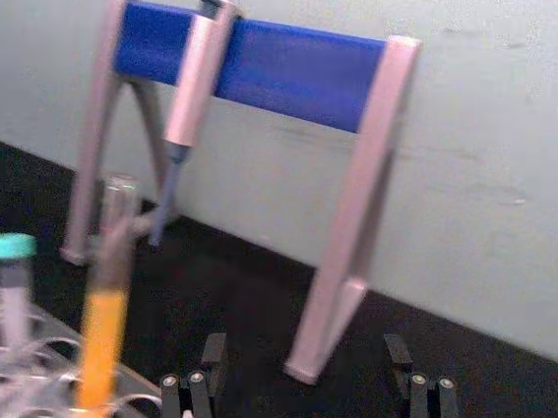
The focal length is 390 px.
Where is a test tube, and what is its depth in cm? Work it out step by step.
Location: (12, 250)
Opposite edges: (9, 233), (9, 348)
Apparent size = 348 - 233 = 115 px
Physical size: about 7.2 cm
Depth = focal length * physical size / apparent size = 390 * 7.2 / 115 = 24.4 cm
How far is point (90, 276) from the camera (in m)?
0.407
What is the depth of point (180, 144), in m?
0.323
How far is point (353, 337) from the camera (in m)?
0.386
